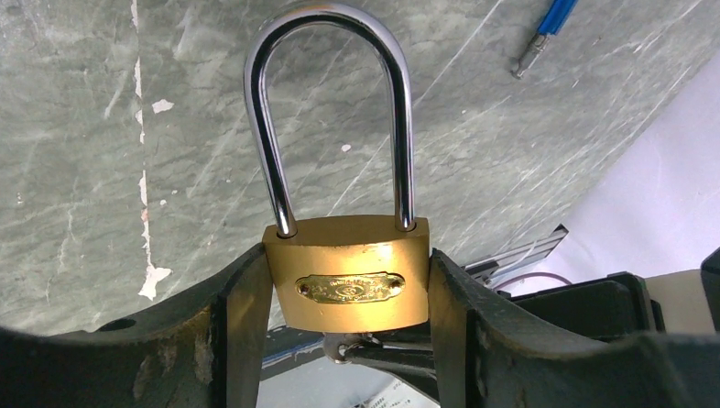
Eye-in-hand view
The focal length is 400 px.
Q1. So how far away from us is the brass padlock at column 347, row 271 in this picture? Measure in millimeters. Just the number.
A1. 129

Q2. Depth check: which is nearer the camera, the steel shackle at column 331, row 114 or the spot at column 243, row 314?
A2. spot at column 243, row 314

Q3. From this vantage point, how far off is the spot at column 616, row 196? Measure in millimeters. Just the number.
A3. 615

Q4. Measure how far the brass padlock at column 347, row 271 and the spot at column 243, row 314 are from each other. Measure in millimeters. Just the number.
A4. 39

Q5. How far into the scene is the spot at column 155, row 343, counting from the camera? Measure in millimeters. Just the number.
A5. 61

Q6. The spot at column 207, row 109 is how far from the camera? Measure in millimeters. Just the number.
A6. 191

